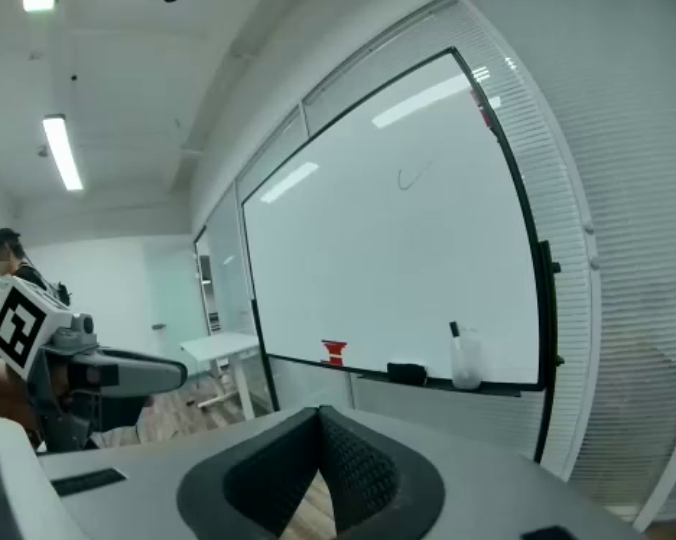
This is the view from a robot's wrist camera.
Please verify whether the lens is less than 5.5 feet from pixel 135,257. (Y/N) N
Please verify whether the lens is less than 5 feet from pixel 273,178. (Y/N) Y
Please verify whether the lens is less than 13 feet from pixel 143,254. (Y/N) Y
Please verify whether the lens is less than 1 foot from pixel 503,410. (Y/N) N
